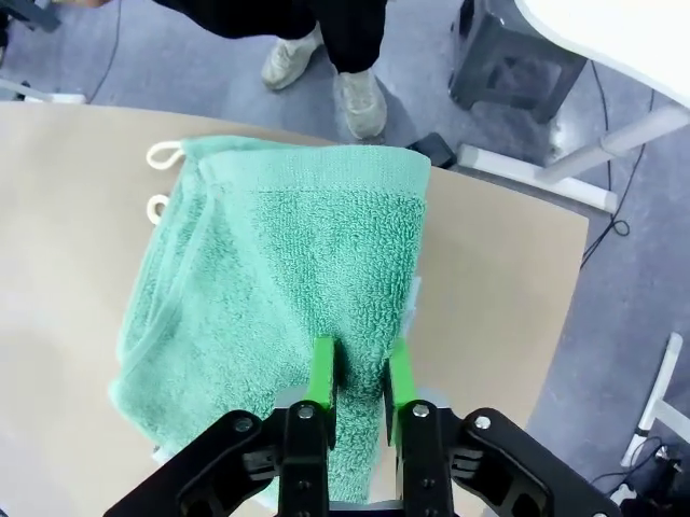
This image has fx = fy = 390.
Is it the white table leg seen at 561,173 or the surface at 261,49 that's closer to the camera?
the white table leg seen at 561,173
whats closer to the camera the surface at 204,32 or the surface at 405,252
the surface at 405,252
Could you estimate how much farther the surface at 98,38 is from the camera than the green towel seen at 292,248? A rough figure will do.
approx. 109 cm
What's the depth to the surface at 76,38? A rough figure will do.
approx. 127 cm
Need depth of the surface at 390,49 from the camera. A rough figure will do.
approx. 110 cm
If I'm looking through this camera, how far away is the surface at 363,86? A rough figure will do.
approx. 93 cm
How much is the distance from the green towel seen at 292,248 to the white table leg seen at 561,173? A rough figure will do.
approx. 93 cm
